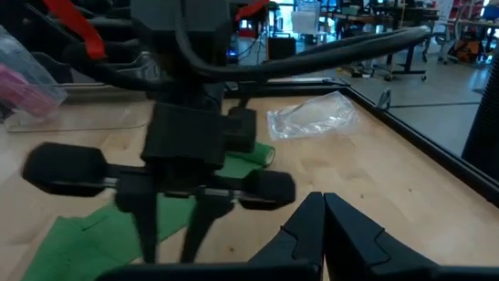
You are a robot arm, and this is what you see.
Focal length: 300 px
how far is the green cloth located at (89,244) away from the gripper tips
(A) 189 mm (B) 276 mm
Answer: B
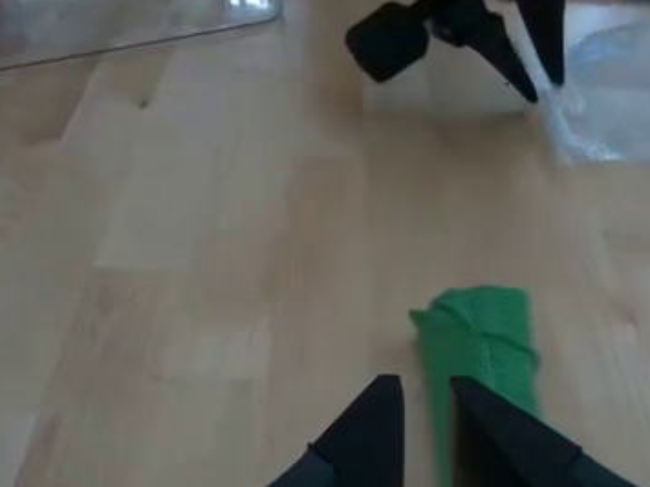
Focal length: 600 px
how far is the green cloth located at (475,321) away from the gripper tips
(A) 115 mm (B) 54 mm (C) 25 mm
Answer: A
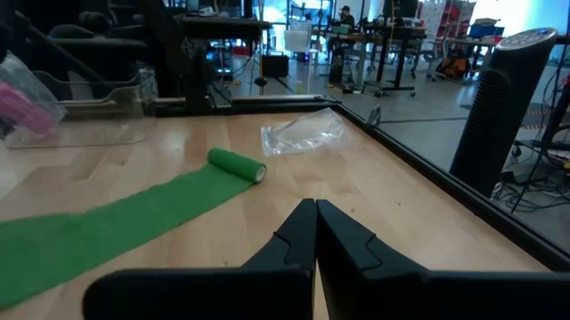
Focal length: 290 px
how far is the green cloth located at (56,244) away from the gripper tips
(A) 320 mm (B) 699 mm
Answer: A
